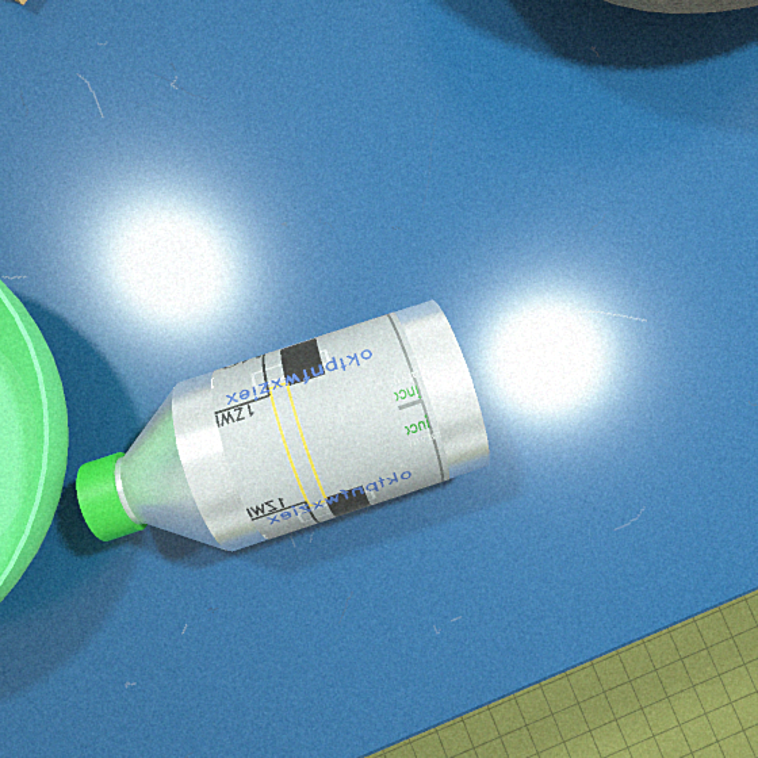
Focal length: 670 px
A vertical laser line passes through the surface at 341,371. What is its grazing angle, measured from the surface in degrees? About 65 deg
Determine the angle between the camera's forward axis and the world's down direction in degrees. About 7 deg
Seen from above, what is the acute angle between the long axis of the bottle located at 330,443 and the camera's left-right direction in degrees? About 18 deg
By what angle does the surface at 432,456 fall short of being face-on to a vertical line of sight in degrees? About 44 deg
